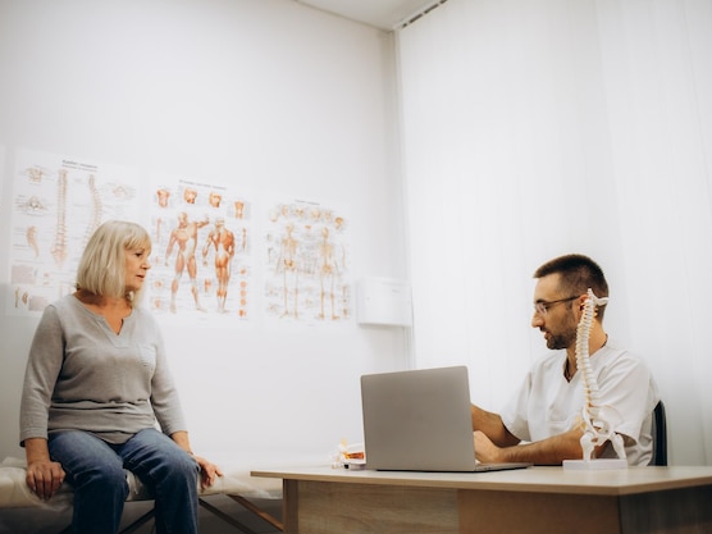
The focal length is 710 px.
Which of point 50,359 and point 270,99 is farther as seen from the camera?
point 270,99

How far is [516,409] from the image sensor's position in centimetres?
253

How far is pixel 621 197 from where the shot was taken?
2.81 metres

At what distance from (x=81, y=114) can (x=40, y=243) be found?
2.03ft

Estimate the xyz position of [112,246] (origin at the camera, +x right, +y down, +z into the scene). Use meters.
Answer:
(-0.92, -0.08, 2.63)

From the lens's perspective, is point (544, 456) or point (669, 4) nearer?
point (544, 456)

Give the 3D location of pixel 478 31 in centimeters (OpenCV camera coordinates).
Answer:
(62, -120, 361)

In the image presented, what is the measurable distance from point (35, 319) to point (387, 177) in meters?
2.07

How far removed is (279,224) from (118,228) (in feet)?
3.39

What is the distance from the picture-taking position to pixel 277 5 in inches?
152

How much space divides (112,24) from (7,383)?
1680 mm

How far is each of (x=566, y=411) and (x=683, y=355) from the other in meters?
0.54

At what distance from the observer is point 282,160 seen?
3.68 meters

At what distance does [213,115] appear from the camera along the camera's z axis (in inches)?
137

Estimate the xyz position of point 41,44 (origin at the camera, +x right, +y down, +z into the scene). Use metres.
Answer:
(-1.37, -0.97, 3.05)

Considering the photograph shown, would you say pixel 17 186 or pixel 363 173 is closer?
pixel 17 186

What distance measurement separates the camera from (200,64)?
11.4 ft

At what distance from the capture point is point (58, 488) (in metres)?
2.12

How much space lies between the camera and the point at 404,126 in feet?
13.2

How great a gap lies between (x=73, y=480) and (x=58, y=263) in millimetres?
1090

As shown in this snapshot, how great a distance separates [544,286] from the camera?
2437mm

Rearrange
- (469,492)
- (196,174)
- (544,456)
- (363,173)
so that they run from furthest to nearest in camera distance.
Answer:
1. (363,173)
2. (196,174)
3. (544,456)
4. (469,492)

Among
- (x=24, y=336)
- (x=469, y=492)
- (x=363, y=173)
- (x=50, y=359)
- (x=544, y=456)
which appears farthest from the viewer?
(x=363, y=173)
